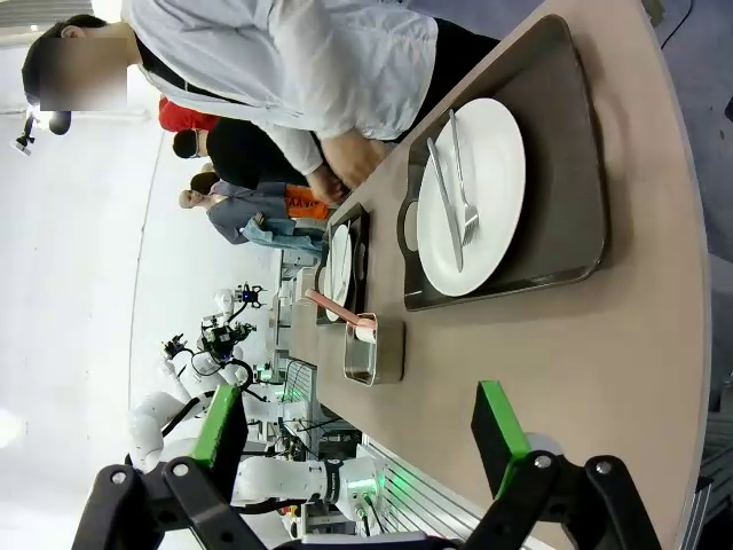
<question>Determine the distance from the point at (692,188) to the point at (603,240).
[A] 9.0 cm
[B] 14.4 cm</question>
<answer>A</answer>
<question>Could you check if the point at (692,188) is closer to the camera than 50 cm?
[A] No
[B] Yes</question>
<answer>B</answer>
<question>What's the depth of the point at (603,240) in this frame?
[A] 30.4 cm
[B] 58.8 cm</question>
<answer>A</answer>
<question>please estimate depth for the point at (69,337)
[A] 389.9 cm
[B] 240.7 cm</question>
<answer>A</answer>
<question>What's the depth to the point at (384,270)?
[A] 406.2 cm
[B] 141.0 cm
[C] 239.3 cm
[D] 83.0 cm</question>
<answer>D</answer>
<question>The point at (475,487) — depth?
[A] 24.7 cm
[B] 45.3 cm
[C] 13.5 cm</question>
<answer>B</answer>
